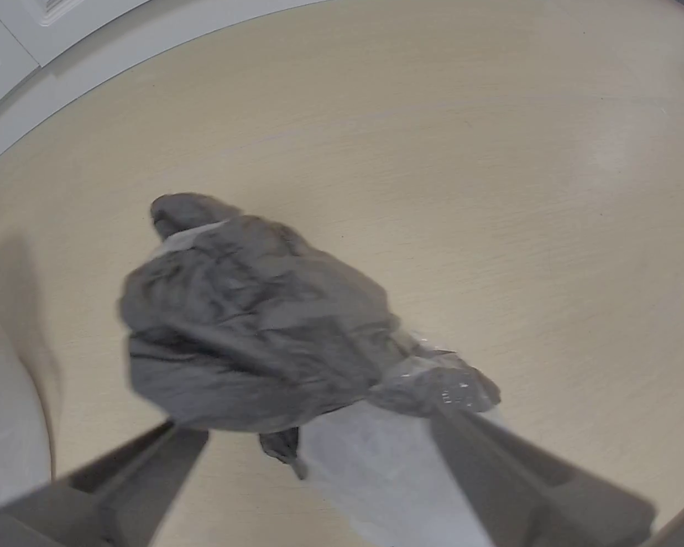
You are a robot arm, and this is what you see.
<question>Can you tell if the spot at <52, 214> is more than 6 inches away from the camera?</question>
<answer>Yep.</answer>
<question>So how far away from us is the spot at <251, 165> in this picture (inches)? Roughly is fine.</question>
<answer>8 inches.</answer>
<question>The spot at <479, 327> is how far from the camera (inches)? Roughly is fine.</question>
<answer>6 inches.</answer>
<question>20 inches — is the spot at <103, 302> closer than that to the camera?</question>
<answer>Yep.</answer>
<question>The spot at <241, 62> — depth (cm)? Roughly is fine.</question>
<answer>26 centimetres.</answer>
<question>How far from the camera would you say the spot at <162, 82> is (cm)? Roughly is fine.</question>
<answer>27 centimetres.</answer>
